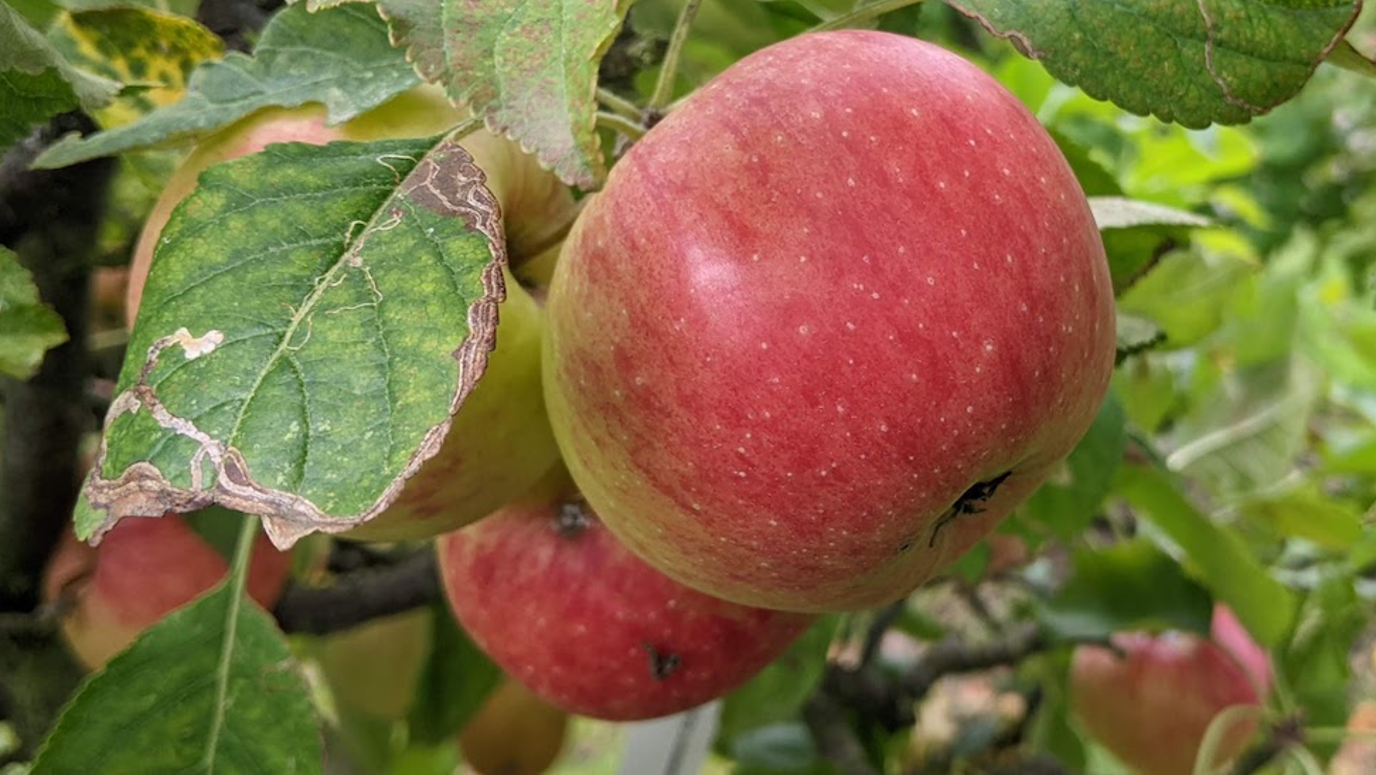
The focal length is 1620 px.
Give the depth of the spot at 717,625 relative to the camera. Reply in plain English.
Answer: The estimated depth of the spot at 717,625 from the camera is 274 millimeters.
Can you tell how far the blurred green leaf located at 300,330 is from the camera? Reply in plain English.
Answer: The picture puts the blurred green leaf located at 300,330 at a depth of 192 millimeters.
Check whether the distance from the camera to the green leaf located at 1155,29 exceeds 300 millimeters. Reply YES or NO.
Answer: NO
